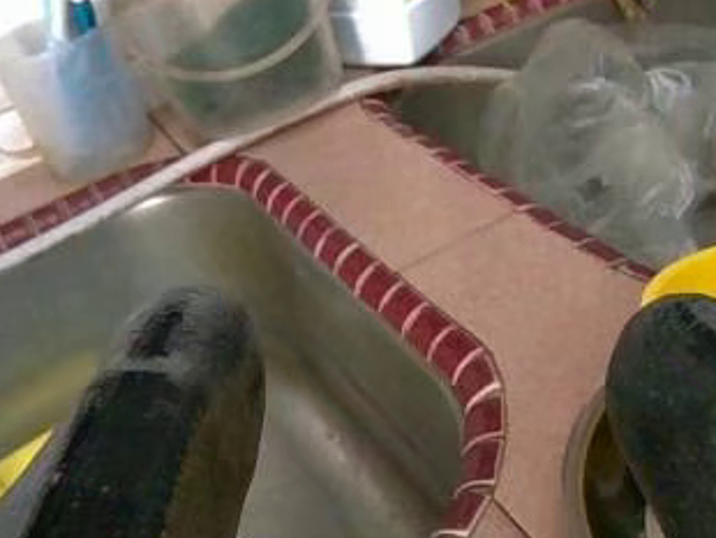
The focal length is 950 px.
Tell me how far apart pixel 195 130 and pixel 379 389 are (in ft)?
0.633

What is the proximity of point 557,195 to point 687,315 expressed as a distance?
47.5cm

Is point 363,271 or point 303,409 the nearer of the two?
point 363,271

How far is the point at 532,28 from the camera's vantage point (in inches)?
23.55

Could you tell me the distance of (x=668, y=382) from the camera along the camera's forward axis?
3.69 inches

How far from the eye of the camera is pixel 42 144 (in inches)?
20.67

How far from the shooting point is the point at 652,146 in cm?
58.6

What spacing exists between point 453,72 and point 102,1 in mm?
206

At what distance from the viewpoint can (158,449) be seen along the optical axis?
2.77 inches

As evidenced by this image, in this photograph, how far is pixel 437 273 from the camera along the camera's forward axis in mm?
382

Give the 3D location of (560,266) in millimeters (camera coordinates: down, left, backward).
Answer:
(-1, -80, -367)

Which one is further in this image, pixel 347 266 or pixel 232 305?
pixel 347 266

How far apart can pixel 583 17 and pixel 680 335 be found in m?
0.561

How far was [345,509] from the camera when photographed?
1.590 ft

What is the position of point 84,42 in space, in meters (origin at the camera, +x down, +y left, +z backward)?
(-0.122, 0.148, -0.500)

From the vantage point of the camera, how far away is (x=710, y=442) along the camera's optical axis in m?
0.082

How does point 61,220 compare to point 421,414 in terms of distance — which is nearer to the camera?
point 421,414

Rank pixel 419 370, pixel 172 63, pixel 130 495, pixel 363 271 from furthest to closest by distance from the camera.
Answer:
1. pixel 172 63
2. pixel 363 271
3. pixel 419 370
4. pixel 130 495

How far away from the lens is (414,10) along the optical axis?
54.4 centimetres

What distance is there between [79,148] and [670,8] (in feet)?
1.352

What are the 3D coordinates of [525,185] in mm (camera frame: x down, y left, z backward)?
(-50, -100, -552)

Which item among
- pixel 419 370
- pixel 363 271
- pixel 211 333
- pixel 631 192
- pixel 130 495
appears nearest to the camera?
pixel 130 495

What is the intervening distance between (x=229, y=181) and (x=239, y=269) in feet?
0.168
